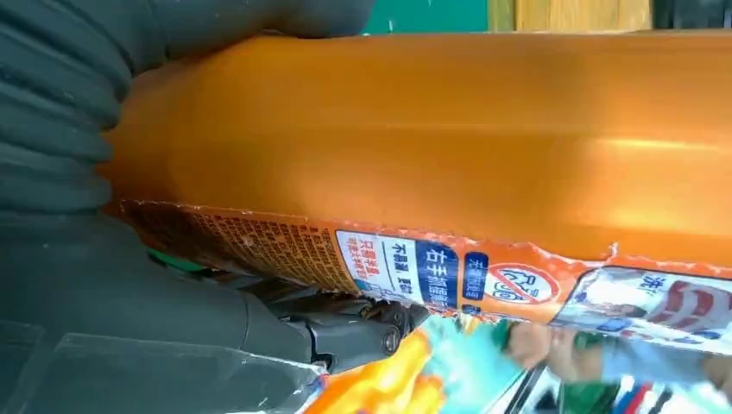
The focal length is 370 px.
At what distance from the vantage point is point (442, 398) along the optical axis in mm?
446

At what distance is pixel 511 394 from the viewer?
0.78 m

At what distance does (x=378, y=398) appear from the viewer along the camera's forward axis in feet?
1.10

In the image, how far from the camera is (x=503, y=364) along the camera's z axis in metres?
0.67

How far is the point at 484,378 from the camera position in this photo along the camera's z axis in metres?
0.65
